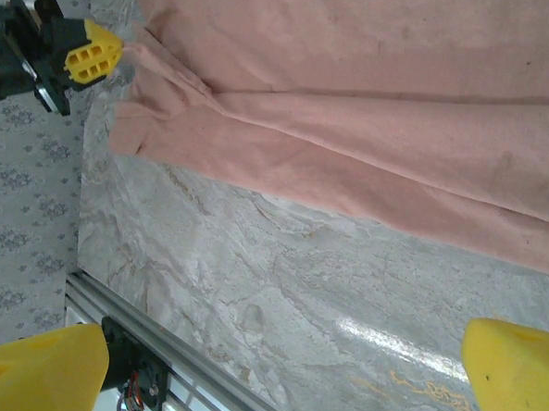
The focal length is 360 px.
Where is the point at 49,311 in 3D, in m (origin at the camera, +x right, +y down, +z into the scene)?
(-0.464, 0.219, 0.749)

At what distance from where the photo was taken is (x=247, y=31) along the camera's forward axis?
14.53 inches

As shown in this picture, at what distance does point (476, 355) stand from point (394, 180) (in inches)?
7.28

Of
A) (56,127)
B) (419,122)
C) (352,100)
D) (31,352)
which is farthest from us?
(56,127)

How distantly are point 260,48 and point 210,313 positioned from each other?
0.29 meters

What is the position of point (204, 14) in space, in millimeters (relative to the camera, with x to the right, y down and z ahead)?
(-83, -225, 421)

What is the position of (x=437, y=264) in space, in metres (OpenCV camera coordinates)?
(0.109, 0.039, 0.240)

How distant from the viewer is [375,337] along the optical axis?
27.2 cm

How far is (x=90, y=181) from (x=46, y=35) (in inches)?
13.98

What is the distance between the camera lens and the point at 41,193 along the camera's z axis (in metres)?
0.70

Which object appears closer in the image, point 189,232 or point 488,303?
point 488,303

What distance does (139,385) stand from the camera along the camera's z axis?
0.52m

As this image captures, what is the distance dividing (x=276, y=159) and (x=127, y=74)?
0.36 meters

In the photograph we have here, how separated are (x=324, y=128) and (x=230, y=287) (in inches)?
7.77

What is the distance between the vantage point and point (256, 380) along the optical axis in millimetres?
362

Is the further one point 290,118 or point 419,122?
point 290,118

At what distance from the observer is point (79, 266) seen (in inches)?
27.95

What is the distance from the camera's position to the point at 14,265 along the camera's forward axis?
27.17 inches

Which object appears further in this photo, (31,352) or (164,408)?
(164,408)

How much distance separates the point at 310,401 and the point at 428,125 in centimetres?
24.8

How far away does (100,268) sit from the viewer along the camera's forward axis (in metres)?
0.64

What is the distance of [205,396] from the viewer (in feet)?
1.39

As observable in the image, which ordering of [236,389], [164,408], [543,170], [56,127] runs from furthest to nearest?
[56,127]
[164,408]
[236,389]
[543,170]
